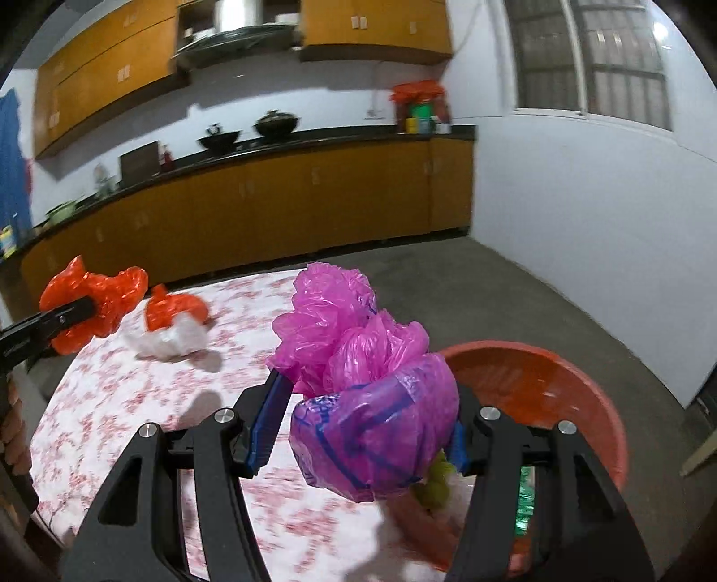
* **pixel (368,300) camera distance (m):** 0.1
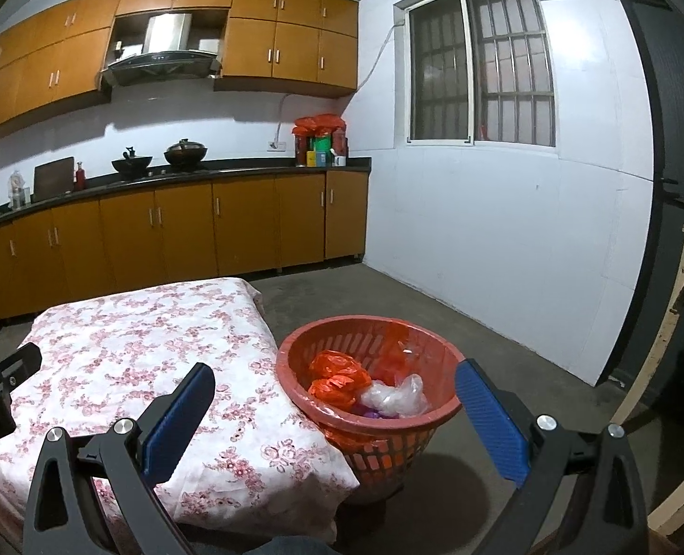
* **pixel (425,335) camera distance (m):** 0.5
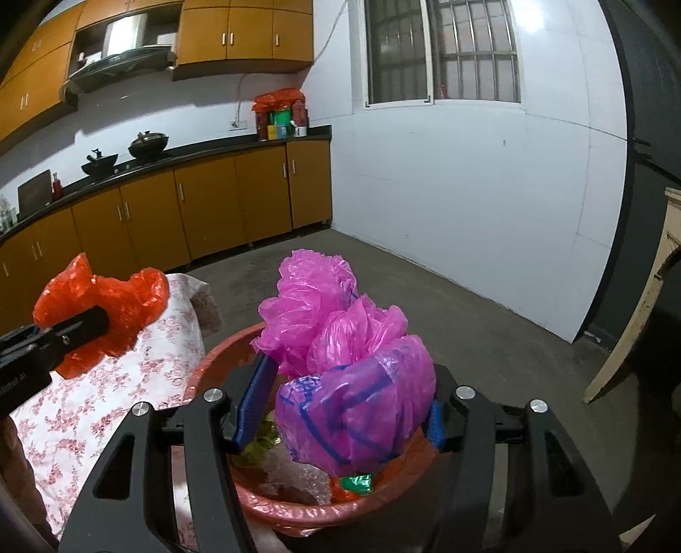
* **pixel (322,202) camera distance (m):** 2.1
